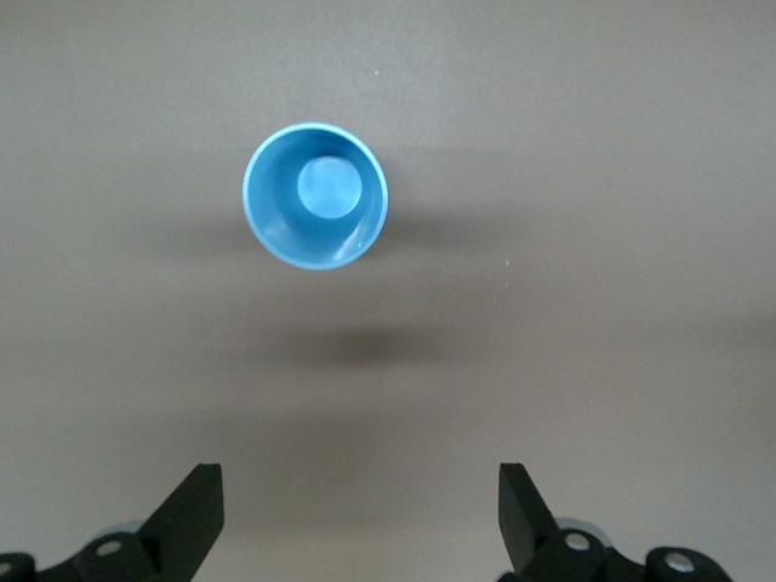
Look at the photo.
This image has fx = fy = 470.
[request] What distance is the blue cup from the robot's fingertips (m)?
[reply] 0.25
